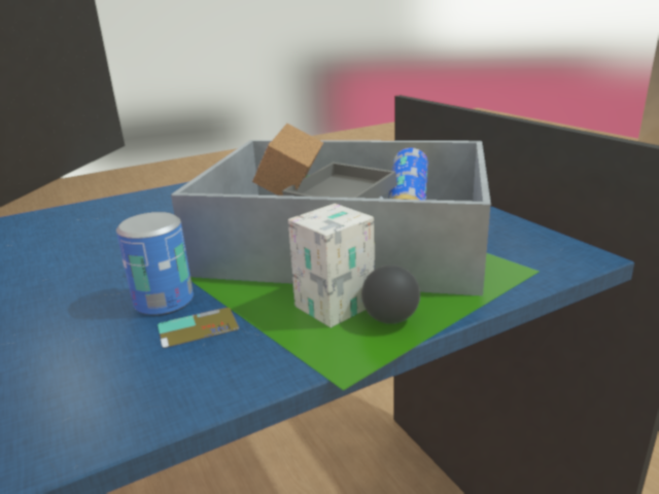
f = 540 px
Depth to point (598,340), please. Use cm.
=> approximately 98.8 cm
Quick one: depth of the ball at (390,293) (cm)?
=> approximately 58.2 cm
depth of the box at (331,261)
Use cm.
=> approximately 58.7 cm
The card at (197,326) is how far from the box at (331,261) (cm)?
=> approximately 18.0 cm
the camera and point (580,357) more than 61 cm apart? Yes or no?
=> yes
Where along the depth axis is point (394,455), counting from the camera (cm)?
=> approximately 165.4 cm
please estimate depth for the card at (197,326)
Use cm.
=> approximately 63.1 cm
